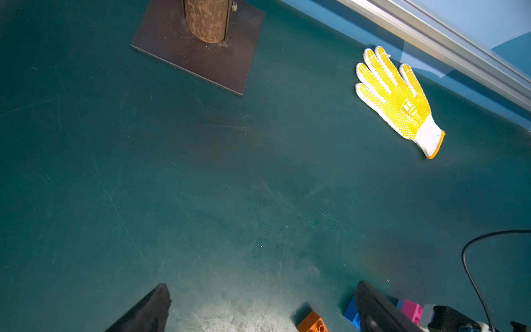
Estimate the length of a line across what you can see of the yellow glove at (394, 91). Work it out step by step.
Physical span ≈ 20.2 cm
Opposite edges: (366, 65), (443, 136)
Apparent span = √((443 - 366)² + (136 - 65)²) = 105 px
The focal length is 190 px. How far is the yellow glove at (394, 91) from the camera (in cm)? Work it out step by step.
Distance = focal length × physical span / apparent span = 190 × 20.2 / 105 = 36.6 cm
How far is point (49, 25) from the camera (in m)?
0.212
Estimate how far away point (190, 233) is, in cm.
22.3
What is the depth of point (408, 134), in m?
0.350
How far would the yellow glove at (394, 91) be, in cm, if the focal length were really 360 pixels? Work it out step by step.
Distance = focal length × physical span / apparent span = 360 × 20.2 / 105 = 69.3 cm
